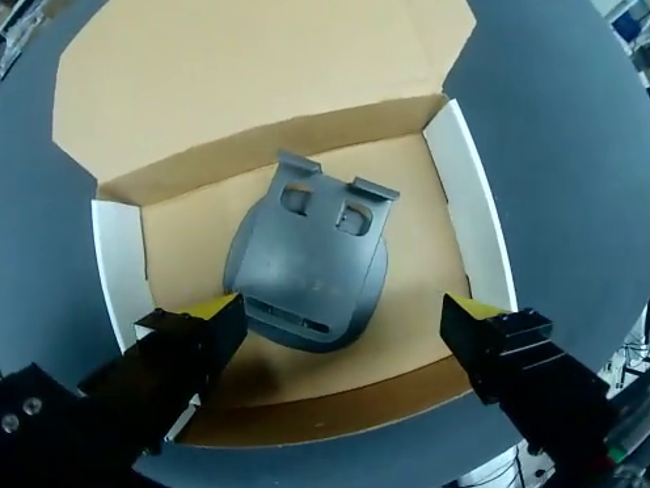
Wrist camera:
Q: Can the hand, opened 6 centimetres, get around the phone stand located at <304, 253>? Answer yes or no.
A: no
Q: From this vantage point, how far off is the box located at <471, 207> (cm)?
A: about 13.7 centimetres
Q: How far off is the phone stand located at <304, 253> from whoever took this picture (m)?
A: about 0.137 metres
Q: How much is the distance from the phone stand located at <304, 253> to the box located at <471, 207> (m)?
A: about 0.091 metres
